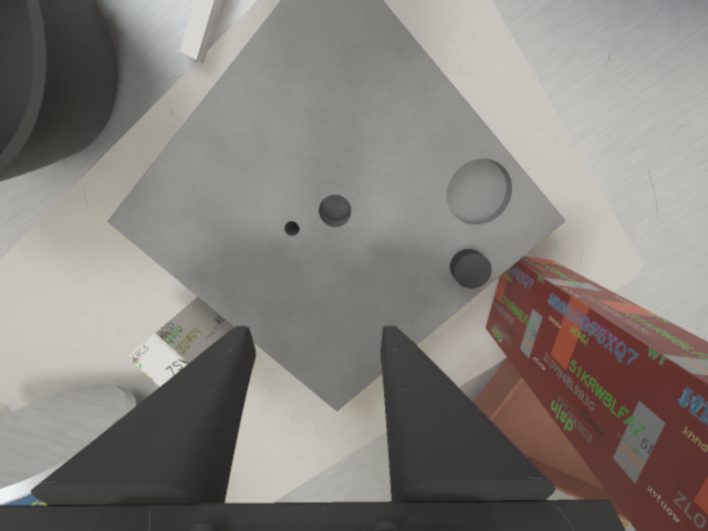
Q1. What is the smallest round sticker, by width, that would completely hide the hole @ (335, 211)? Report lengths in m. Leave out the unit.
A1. 0.016

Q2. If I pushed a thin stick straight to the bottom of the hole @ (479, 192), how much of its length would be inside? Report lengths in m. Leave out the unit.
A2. 0.007

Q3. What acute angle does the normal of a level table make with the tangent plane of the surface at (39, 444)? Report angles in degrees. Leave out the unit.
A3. 0

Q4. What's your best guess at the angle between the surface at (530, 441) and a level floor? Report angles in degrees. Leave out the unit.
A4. 0

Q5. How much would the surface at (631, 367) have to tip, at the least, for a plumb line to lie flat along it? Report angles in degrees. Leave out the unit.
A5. 0

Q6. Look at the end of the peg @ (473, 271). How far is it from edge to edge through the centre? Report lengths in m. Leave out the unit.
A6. 0.018

